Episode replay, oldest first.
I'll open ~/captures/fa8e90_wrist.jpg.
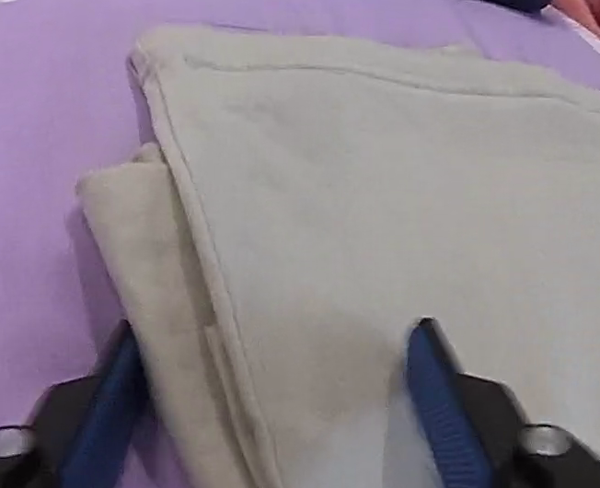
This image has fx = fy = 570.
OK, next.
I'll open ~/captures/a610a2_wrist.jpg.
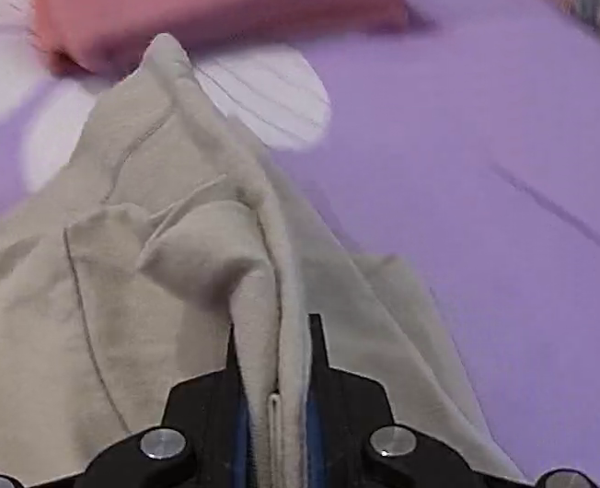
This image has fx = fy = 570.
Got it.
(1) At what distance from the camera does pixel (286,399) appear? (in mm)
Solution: 95 millimetres.
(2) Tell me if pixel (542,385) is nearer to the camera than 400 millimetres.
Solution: Yes.
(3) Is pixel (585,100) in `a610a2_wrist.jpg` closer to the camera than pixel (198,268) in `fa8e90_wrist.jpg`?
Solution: No.
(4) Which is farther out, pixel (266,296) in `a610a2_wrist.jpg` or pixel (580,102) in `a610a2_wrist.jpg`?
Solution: Pixel (580,102) in `a610a2_wrist.jpg`.
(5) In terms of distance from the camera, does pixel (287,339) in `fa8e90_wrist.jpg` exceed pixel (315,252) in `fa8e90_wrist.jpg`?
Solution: No.
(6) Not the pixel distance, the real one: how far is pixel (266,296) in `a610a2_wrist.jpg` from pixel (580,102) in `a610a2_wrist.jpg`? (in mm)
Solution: 222 millimetres.
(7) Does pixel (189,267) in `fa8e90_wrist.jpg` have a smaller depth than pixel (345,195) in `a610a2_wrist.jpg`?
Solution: Yes.
